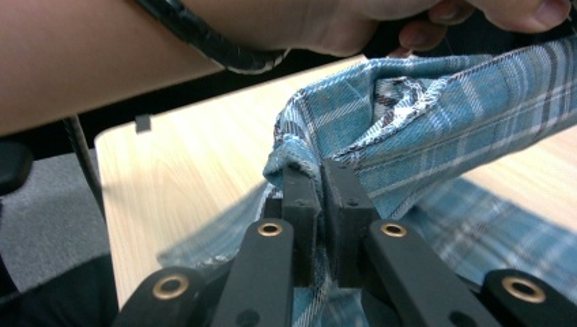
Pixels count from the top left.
What depth would a depth sensor at the camera report for the surface at (48, 263) in centimeters?
99.3cm.
Give an estimate of the distance between the surface at (538, 151) and the surface at (207, 156). [centimeters]
41.6cm.
Please tell me the depth of the surface at (207, 156) as seen from the camera. [centimeters]
38.3cm.
how far is it the surface at (364, 27) to the surface at (271, 113)
[centimeters]
32.3cm.
which is deeper the surface at (271, 113) or the surface at (357, 210)
The surface at (271, 113).
Say how far the surface at (498, 176) is from the surface at (357, 210). [centimeters]
33.7cm.
What's the range from the camera to the surface at (364, 27) in centimeters?
13.6cm.
